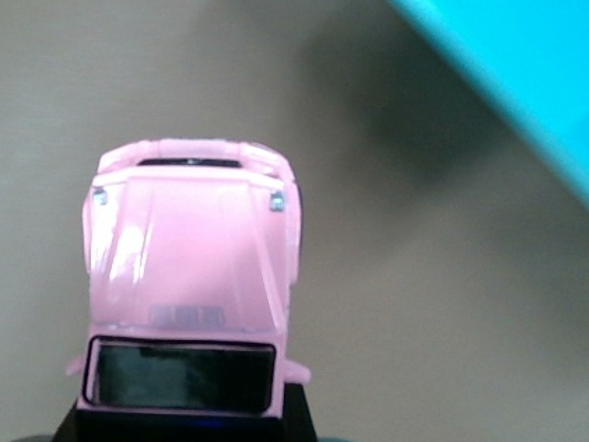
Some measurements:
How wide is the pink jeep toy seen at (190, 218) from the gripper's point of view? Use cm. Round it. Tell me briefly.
Roughly 5 centimetres.
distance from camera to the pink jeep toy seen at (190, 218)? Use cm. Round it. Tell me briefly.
Looks like 13 centimetres.
